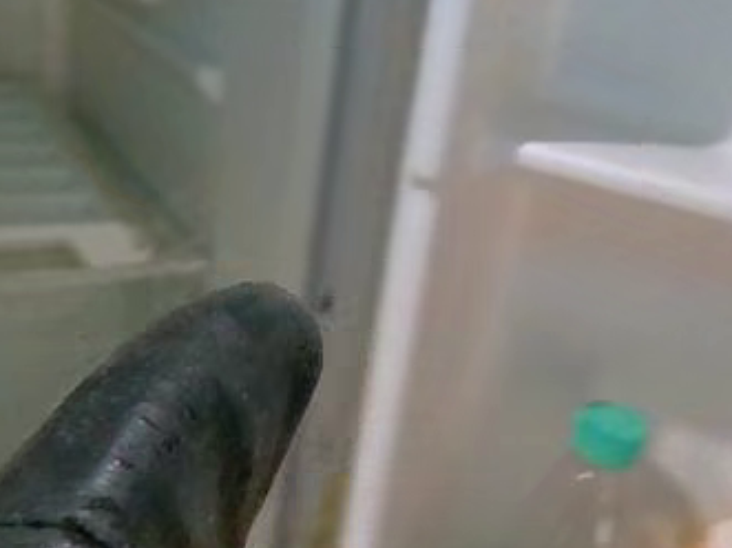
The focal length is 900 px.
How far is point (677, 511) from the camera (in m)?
0.39
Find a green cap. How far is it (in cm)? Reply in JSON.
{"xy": [611, 429], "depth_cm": 34.2}
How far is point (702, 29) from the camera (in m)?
0.31
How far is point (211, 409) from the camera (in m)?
0.07
